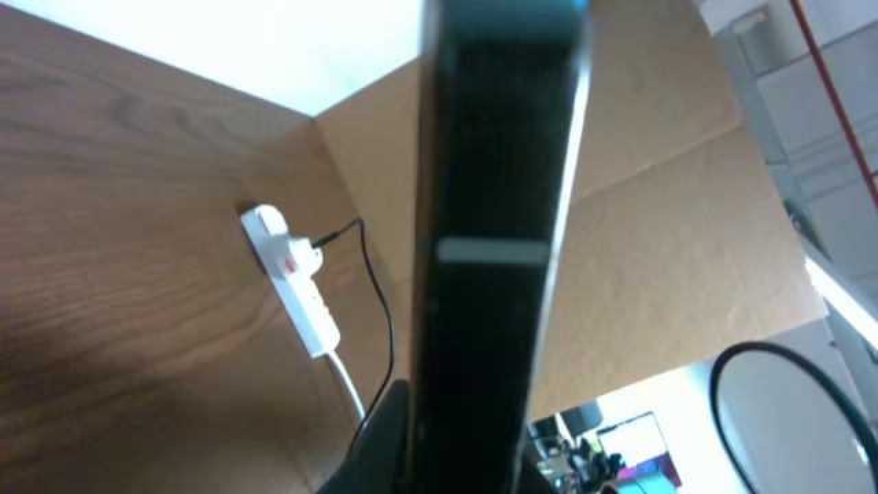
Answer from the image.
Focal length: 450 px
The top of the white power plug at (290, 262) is 5.6 centimetres above the table.
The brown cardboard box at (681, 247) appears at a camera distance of 90.0 centimetres.
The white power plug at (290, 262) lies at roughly 55.3 centimetres from the camera.
